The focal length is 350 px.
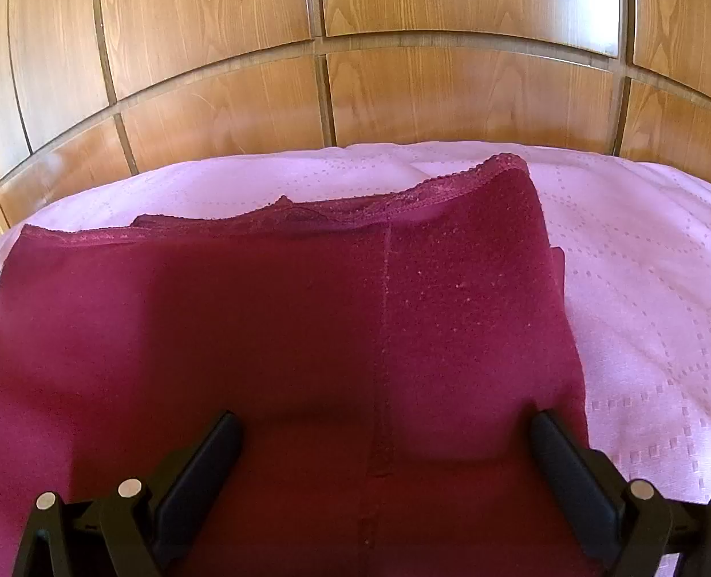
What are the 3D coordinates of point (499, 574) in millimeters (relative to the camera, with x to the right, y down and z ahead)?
(39, 79, 68)

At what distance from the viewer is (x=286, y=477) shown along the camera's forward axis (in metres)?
0.103

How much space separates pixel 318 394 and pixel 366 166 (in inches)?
9.79

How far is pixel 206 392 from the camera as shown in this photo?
135 mm

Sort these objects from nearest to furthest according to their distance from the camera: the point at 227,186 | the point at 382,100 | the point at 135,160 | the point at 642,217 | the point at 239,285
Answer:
1. the point at 239,285
2. the point at 642,217
3. the point at 227,186
4. the point at 382,100
5. the point at 135,160

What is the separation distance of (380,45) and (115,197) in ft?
1.353

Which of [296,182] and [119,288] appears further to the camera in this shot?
[296,182]

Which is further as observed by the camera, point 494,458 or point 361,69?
point 361,69

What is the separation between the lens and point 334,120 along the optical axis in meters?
0.430

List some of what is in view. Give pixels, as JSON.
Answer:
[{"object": "pink bedspread", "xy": [698, 337]}]

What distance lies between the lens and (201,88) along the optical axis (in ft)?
1.386

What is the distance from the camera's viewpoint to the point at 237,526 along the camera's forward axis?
0.280ft

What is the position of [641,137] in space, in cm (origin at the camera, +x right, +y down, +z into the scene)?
(37.2, -21.6, 32.3)

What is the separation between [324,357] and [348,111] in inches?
14.94

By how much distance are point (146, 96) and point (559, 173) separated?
59.0cm

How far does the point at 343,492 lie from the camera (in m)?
0.097

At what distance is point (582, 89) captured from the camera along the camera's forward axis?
0.319 meters

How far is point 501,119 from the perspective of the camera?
37.8 cm
